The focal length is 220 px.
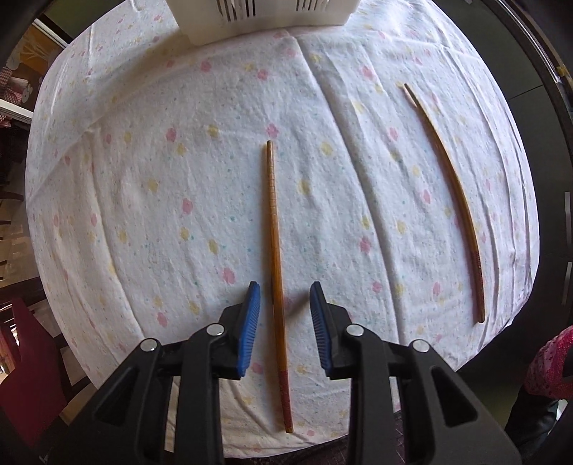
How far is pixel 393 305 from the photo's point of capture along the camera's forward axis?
0.441ft

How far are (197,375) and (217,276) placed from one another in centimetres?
7.8

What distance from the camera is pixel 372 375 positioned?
5.3 centimetres

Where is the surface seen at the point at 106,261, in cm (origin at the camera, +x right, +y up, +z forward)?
(-13.0, -1.9, 12.2)

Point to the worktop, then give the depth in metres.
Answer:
(143, 171), 0.120 metres

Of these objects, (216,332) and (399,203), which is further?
(399,203)

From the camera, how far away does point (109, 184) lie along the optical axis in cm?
11.9

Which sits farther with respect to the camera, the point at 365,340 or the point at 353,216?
the point at 353,216

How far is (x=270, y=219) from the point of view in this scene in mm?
126

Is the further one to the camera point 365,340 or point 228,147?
point 228,147

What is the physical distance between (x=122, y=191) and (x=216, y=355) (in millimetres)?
125

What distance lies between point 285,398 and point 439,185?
19.7 cm

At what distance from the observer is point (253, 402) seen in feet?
0.442

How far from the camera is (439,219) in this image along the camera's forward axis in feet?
0.434

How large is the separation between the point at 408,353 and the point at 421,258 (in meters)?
0.093

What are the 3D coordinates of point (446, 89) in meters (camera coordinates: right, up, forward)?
(0.148, 0.133, 0.125)

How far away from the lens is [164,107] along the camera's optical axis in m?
0.116

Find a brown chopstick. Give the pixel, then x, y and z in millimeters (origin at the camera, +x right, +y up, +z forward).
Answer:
(274, 228), at (-6, 4, 126)

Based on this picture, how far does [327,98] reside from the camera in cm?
12.1
